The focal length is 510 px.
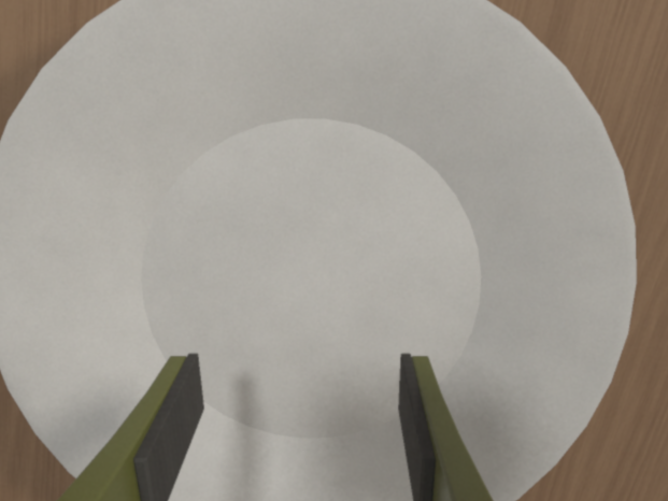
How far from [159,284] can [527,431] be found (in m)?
0.14

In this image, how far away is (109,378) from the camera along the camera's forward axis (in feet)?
0.57

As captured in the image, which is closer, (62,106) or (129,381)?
(62,106)

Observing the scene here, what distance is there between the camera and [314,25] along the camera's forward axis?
0.14 meters

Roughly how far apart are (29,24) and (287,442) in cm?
16.1

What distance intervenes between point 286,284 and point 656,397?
144mm

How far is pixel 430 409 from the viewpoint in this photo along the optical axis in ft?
0.33

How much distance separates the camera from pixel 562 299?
16.3 centimetres

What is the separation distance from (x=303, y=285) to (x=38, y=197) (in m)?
0.09

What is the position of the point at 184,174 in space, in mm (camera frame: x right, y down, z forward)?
(-47, -24, 160)

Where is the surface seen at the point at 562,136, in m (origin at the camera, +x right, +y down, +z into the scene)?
(0.066, -0.033, 0.145)

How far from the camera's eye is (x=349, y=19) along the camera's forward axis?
0.454 ft

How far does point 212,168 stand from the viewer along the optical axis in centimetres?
16.0

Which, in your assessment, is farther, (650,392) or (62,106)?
(650,392)

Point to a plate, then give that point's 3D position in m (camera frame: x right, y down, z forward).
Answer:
(308,237), at (-0.008, -0.004, 0.166)

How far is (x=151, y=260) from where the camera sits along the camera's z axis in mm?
168

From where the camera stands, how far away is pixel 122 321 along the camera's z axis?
17.1cm
